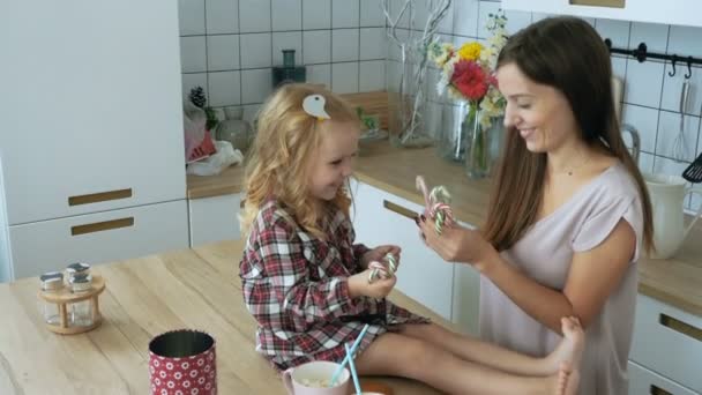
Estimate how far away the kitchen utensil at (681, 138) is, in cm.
236.1
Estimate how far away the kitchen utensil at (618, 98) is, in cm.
250.6
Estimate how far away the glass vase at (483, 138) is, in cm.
271.7
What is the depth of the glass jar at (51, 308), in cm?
156.6
